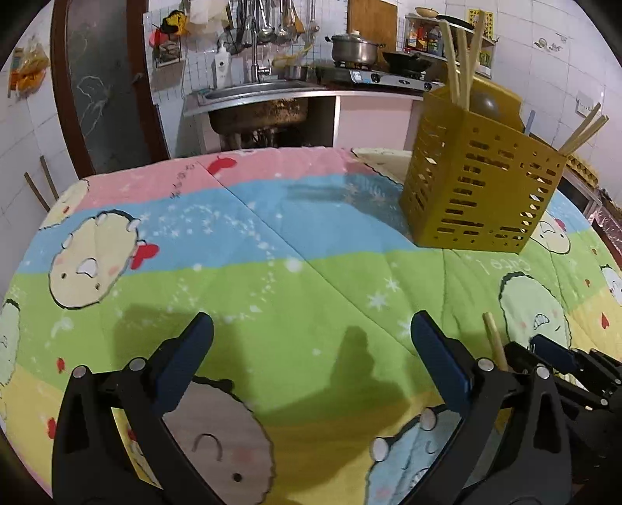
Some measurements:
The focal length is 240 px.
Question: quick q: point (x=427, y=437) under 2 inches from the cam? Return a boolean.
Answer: false

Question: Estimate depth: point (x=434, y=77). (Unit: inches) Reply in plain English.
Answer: The camera is separated from point (x=434, y=77) by 58 inches.

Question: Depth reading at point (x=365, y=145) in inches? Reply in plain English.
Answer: Point (x=365, y=145) lies at roughly 46 inches from the camera.

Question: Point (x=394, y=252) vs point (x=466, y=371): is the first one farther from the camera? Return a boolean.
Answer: true

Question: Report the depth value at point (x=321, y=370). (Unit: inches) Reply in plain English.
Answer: The camera is separated from point (x=321, y=370) by 5 inches.

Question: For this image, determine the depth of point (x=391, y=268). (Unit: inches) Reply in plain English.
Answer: The distance between the camera and point (x=391, y=268) comes out to 7 inches.

